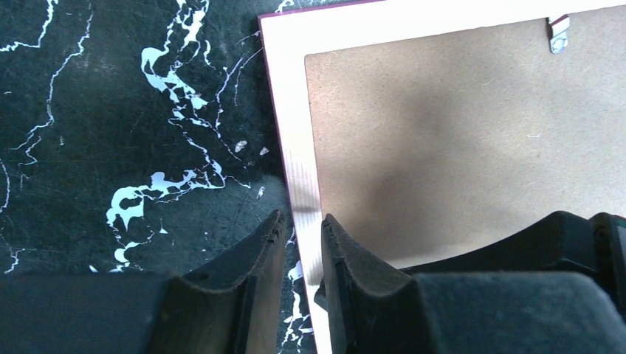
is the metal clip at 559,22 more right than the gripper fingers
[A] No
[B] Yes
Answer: [B]
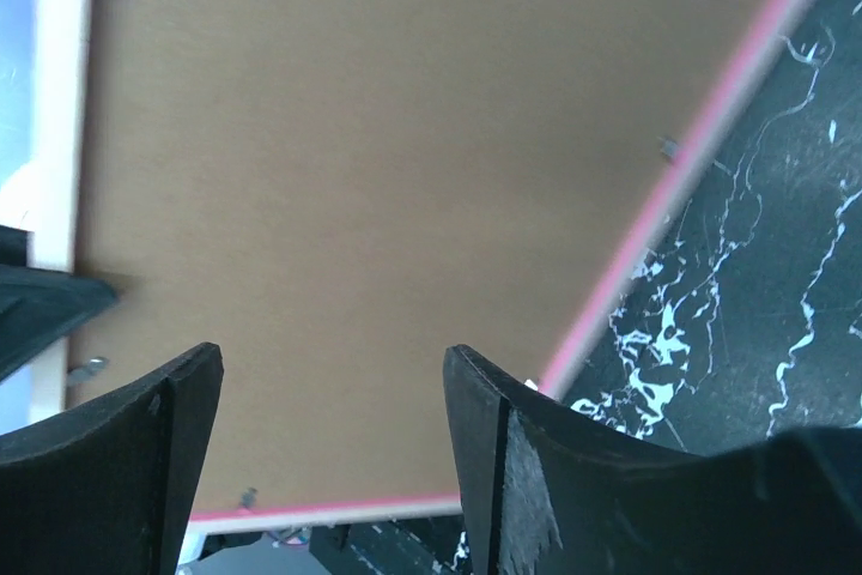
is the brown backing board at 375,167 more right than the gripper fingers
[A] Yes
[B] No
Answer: [A]
